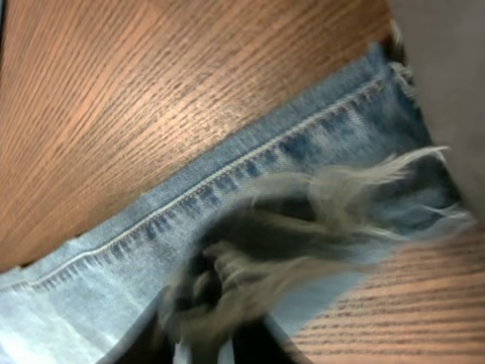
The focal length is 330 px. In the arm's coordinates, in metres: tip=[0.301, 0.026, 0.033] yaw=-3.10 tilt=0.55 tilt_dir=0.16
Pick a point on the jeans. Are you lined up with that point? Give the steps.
Jeans: at (49, 312)
Going straight down, the gripper lands at: (264, 226)
Error right in the image: about -0.215 m
Error up in the image: about -0.194 m
Image right, in the arm's axes = (cos(yaw), sin(yaw)) = (cos(-3.10), sin(-3.10)) = (-0.999, -0.042)
Image up, in the arm's axes = (-sin(yaw), cos(yaw)) = (0.042, -0.999)
Move = error right * image right + error up * image up = -0.215 * (-0.999, -0.042) + (-0.194) * (0.042, -0.999) = (0.207, 0.203) m
Target = tip + move = (0.301, 0.026) + (0.207, 0.203) = (0.508, 0.229) m
Length of the move = sqrt(0.207^2 + 0.203^2) = 0.290 m
Lined up (within 0.02 m)? 0.290 >= 0.02, so no
